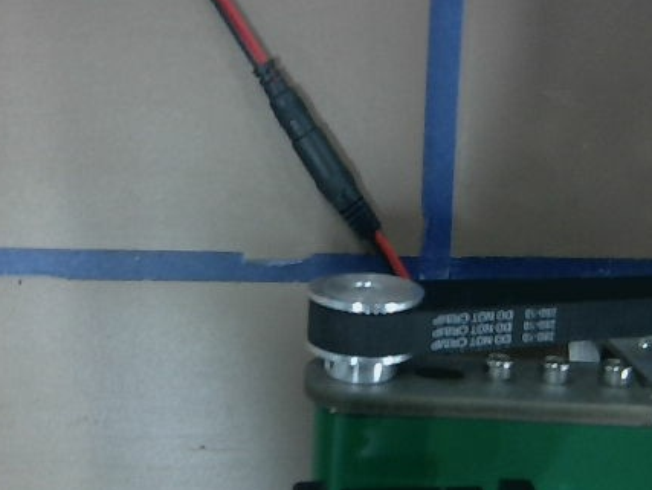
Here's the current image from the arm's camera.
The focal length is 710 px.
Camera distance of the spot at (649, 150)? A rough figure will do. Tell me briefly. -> The camera is 22 centimetres from the spot at (649, 150).
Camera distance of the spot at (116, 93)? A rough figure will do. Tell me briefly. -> The camera is 22 centimetres from the spot at (116, 93).
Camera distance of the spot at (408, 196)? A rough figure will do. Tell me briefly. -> The camera is 22 centimetres from the spot at (408, 196).
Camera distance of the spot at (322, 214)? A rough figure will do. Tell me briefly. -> The camera is 23 centimetres from the spot at (322, 214).
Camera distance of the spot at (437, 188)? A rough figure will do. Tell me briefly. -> The camera is 22 centimetres from the spot at (437, 188).
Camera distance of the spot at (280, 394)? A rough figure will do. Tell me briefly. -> The camera is 24 centimetres from the spot at (280, 394).
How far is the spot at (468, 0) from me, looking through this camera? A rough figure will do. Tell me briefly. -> Close to 21 centimetres.
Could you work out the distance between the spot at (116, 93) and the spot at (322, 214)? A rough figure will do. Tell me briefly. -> 7 centimetres or so.
